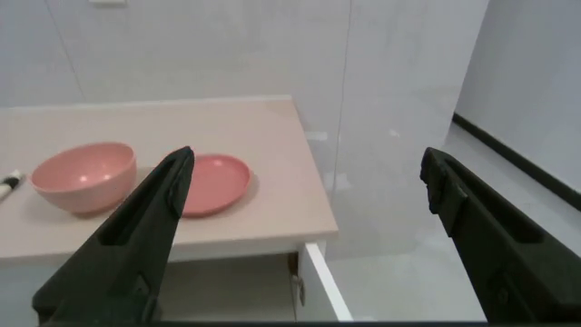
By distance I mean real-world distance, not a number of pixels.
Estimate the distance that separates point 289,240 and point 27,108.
They're about 92.0cm apart.

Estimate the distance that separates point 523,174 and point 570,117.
They're about 37.7cm apart.

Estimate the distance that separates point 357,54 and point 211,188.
They're about 60.2cm apart.

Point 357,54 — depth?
It's 85.9cm away.

